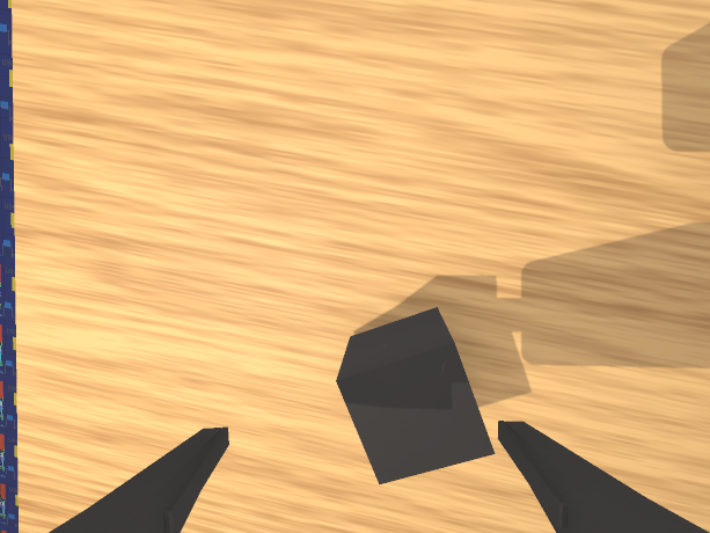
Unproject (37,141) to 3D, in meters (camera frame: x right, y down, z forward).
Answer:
(-0.168, -0.066, 0.183)

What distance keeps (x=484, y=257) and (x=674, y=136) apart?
0.096m

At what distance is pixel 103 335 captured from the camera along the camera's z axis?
0.198 meters

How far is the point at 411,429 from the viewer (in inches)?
5.32

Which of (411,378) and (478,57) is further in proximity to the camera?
(478,57)

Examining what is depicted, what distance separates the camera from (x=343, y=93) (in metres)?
0.163

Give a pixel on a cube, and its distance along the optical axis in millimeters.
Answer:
(411, 398), 133 millimeters

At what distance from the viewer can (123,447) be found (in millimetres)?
209

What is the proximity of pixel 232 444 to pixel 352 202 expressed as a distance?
0.157 m

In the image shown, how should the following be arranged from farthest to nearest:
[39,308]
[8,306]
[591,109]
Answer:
[8,306], [39,308], [591,109]

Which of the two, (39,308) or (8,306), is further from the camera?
(8,306)

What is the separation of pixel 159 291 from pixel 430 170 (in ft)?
0.519

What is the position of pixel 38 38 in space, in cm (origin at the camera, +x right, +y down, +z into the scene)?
(-15.9, -11.4, 17.4)

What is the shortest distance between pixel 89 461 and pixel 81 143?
190mm

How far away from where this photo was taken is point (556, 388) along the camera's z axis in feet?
0.577

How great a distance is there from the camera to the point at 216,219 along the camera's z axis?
18.0 centimetres

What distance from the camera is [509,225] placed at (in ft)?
0.542

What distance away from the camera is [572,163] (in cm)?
15.8
